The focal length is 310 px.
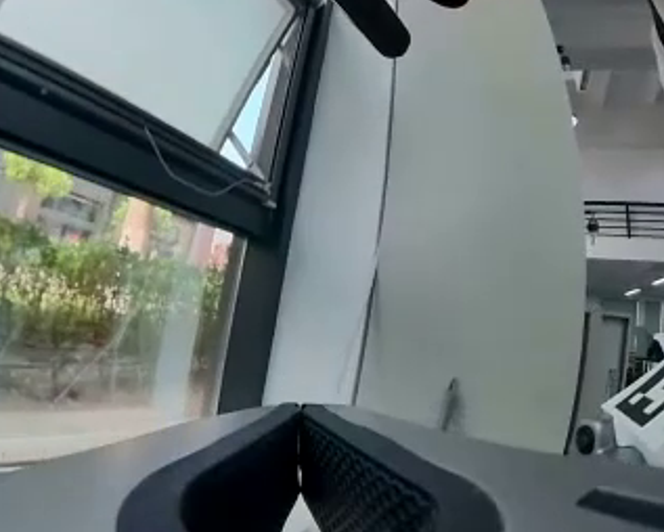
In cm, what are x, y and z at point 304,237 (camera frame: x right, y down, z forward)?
(-7.1, -7.4, 81.7)

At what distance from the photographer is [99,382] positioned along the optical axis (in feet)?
1.818

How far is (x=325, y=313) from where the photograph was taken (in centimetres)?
74.5

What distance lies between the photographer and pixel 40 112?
331 mm

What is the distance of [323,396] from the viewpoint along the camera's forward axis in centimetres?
70.4

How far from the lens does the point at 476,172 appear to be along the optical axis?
63.1 centimetres

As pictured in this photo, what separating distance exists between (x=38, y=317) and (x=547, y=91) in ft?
3.735

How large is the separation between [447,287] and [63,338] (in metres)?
0.772

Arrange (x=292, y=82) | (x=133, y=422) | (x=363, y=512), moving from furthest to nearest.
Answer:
(x=292, y=82) → (x=133, y=422) → (x=363, y=512)

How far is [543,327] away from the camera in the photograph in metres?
0.521

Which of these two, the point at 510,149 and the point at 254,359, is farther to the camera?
the point at 254,359

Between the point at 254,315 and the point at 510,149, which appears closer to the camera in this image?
the point at 510,149

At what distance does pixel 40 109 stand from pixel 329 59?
0.846m

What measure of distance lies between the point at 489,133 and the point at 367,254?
384 mm

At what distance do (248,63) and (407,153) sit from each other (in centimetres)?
60.6

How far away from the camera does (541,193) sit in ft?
1.833

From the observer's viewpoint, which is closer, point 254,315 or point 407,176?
point 407,176

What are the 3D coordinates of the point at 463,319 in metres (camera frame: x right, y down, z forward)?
(0.257, 0.105, 0.595)

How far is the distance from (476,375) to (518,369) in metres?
0.077

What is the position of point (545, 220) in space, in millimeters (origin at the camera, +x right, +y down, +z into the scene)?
(411, -81, 549)

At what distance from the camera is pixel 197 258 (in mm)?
763

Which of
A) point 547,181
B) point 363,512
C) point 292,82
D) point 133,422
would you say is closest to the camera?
point 363,512

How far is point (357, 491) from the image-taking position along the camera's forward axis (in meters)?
0.076
